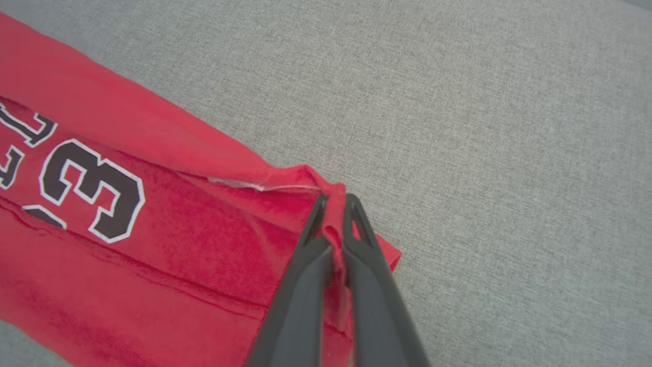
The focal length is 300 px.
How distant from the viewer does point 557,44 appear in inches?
8.02

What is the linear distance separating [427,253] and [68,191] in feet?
0.692

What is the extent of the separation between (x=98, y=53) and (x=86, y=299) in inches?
6.66

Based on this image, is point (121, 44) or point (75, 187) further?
point (121, 44)

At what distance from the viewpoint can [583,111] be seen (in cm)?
18.7

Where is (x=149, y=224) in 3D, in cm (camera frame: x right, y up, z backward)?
(-10.1, -2.3, -16.8)

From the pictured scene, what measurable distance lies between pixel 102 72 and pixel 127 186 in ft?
0.301

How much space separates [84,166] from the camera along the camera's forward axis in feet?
0.561

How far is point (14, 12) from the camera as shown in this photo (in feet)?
0.741

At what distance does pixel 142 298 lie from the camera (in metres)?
0.164

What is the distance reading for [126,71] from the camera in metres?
0.201

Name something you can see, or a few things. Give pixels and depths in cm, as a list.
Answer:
- garment [122, 247]: 16.8 cm

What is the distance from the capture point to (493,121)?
184 mm

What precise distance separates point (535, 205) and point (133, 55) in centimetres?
28.2

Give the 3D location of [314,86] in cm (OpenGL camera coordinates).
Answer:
(-0.7, 6.4, -19.3)

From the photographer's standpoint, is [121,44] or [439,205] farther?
[121,44]

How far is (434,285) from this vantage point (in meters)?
0.160
